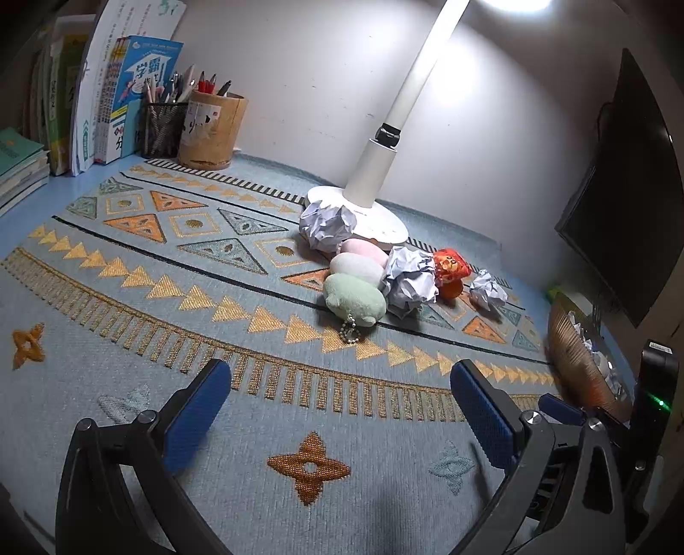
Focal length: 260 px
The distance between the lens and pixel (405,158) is 16.0 inches.
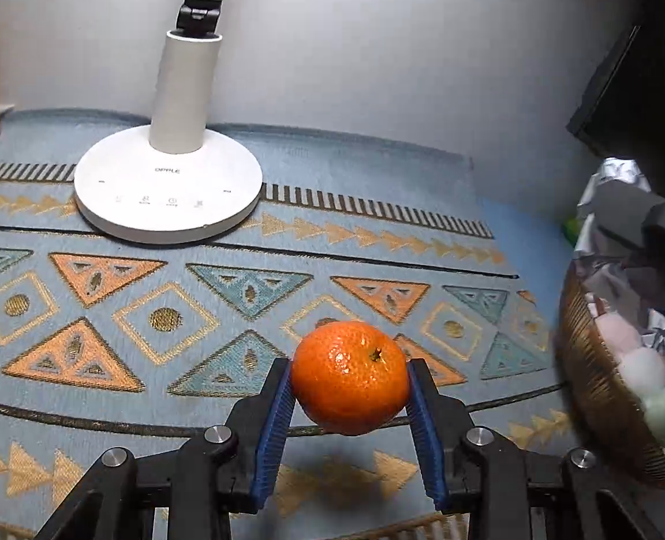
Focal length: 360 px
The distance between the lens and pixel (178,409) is 5.9 inches.
